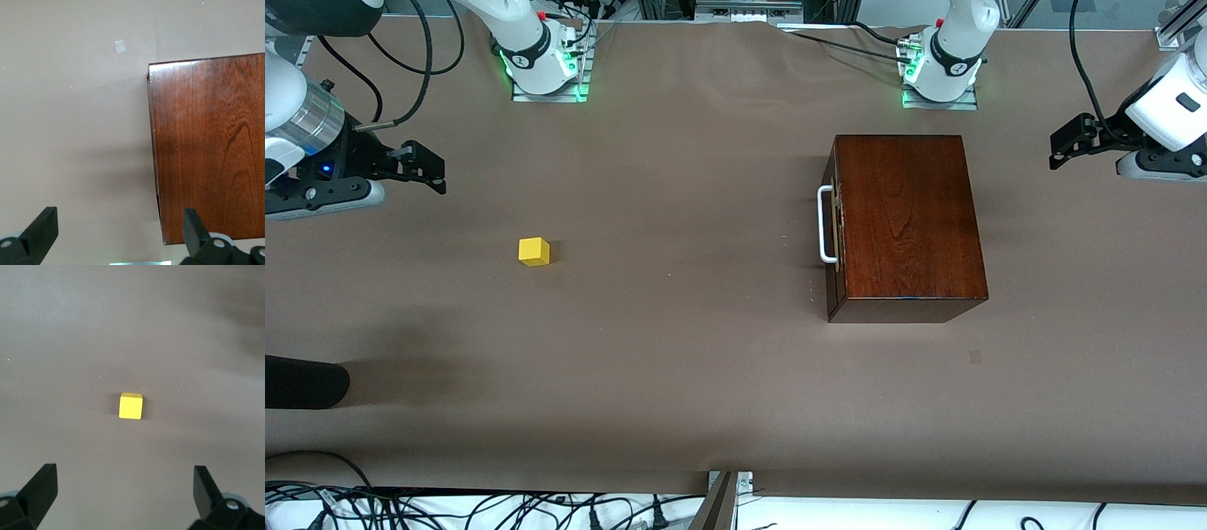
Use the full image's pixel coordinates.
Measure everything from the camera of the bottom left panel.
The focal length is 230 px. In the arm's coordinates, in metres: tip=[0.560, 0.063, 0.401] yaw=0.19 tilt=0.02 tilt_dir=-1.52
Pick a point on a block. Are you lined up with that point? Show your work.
Block: pixel (130, 406)
Where the gripper would land: (137, 388)
Offset right in the picture ~ -0.015 m
Offset up in the picture ~ -0.035 m
Picture right, in the arm's axes = (cos(yaw), sin(yaw)) = (cos(0.19), sin(0.19)) = (0.982, 0.189)
Picture up, in the arm's axes = (-sin(yaw), cos(yaw)) = (-0.189, 0.982)
Move = offset right * picture right + offset up * picture up = -0.015 * (0.982, 0.189) + (-0.035) * (-0.189, 0.982) = (-0.008, -0.037) m
Target = tip + move = (0.560, 0.063) + (-0.008, -0.037) = (0.552, 0.026) m
Length of the move = sqrt((-0.008)**2 + (-0.037)**2) = 0.038 m
Lined up (within 0.02 m)? 0.038 >= 0.02, so no
